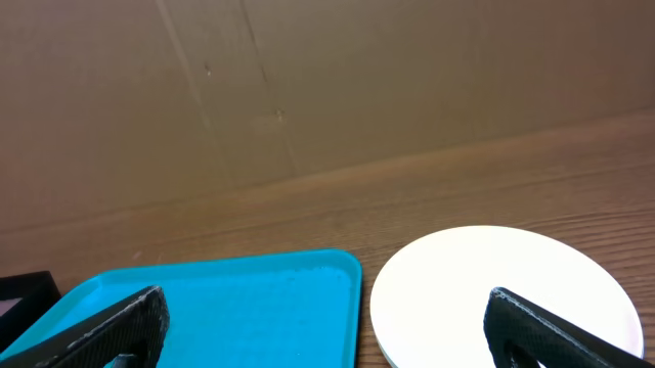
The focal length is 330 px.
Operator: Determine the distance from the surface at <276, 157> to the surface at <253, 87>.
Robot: 13.6cm
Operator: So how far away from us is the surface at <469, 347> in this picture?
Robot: 25.4cm
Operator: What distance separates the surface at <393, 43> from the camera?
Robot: 52.5cm
